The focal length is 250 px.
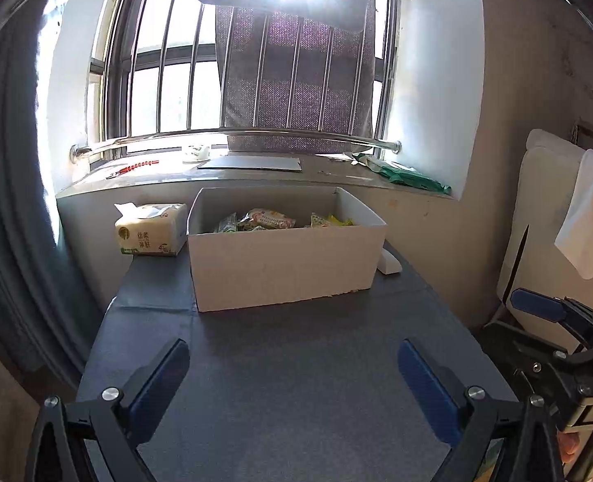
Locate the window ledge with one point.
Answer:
[259, 175]

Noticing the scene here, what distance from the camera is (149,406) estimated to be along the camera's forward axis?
0.062 meters

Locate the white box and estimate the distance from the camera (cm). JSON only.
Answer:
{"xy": [284, 265], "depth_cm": 33.4}

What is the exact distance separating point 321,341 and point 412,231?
1.714 feet

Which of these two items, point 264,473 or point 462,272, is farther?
point 462,272

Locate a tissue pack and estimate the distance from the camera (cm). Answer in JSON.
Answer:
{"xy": [151, 234], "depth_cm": 41.7}

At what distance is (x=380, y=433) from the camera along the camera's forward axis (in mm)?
192

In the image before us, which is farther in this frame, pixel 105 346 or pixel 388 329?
pixel 388 329

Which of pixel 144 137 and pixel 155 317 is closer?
pixel 155 317

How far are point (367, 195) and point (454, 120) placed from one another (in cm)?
46.8

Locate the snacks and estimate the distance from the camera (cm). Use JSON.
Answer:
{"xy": [267, 221], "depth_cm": 41.9}

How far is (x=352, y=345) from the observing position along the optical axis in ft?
0.995

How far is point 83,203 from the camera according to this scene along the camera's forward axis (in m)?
0.447

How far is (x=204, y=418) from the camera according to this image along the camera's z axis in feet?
0.630

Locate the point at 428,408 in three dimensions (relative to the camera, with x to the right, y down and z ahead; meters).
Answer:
(0.051, 0.062, 0.070)

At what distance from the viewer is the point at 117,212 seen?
48.4 cm

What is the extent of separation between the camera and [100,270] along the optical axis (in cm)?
53.1

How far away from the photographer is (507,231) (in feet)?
2.543

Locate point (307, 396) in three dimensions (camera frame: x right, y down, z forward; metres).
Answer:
(0.012, 0.164, 0.233)

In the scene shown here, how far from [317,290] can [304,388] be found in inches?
6.37

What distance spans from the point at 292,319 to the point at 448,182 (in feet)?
2.384
